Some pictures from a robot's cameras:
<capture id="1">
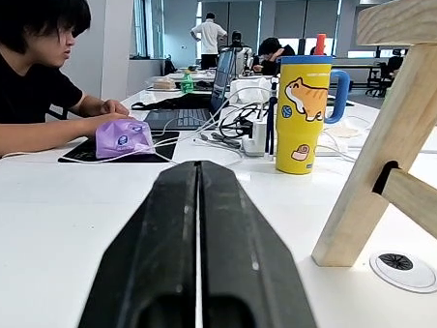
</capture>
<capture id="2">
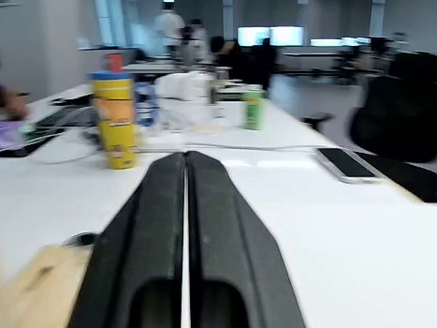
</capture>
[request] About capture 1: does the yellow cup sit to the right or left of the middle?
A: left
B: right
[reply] B
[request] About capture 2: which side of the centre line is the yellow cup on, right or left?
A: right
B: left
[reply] B
